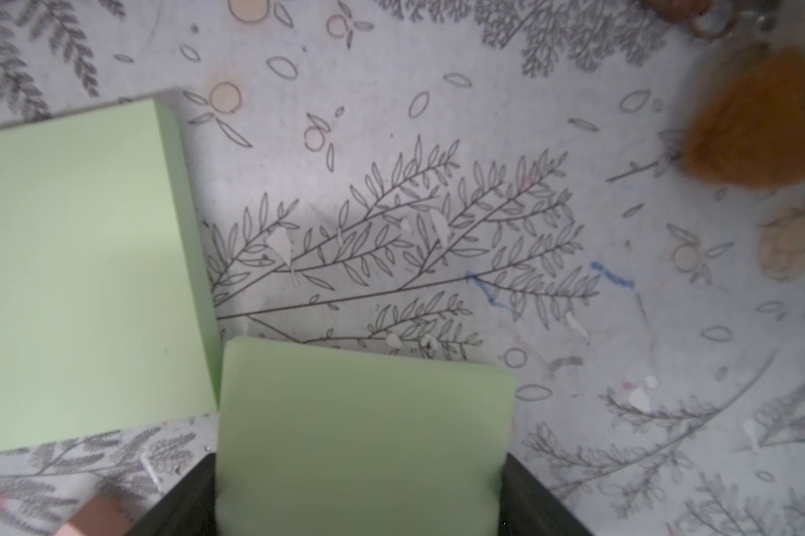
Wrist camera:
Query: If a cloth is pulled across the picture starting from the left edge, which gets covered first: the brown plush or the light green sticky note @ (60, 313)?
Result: the light green sticky note
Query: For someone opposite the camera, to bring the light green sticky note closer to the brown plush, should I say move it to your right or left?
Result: left
